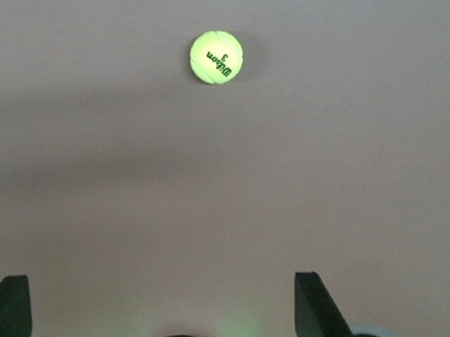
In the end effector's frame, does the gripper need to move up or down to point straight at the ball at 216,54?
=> Go up.
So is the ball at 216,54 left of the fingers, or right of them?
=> The ball at 216,54? right.
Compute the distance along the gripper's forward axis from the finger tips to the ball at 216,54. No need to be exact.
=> Close to 0.41 m.
